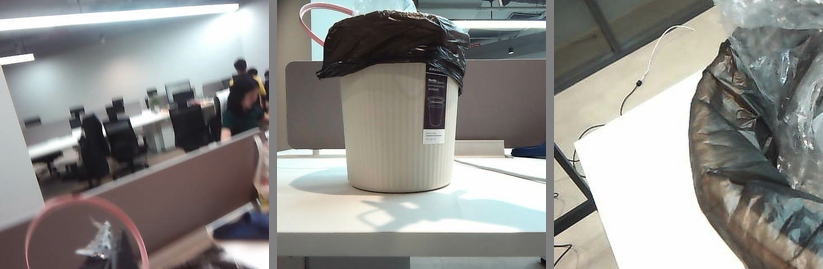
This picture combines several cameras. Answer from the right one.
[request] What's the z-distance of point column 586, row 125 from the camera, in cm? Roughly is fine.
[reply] It's roughly 229 cm from the lens.
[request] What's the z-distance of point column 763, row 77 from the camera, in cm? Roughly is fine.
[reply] It's roughly 21 cm from the lens.
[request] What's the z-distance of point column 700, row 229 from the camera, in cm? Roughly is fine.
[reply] It's roughly 47 cm from the lens.
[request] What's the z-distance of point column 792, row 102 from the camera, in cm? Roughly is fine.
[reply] It's roughly 22 cm from the lens.
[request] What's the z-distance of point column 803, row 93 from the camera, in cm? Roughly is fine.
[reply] It's roughly 22 cm from the lens.
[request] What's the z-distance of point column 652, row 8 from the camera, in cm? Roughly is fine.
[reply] It's roughly 278 cm from the lens.
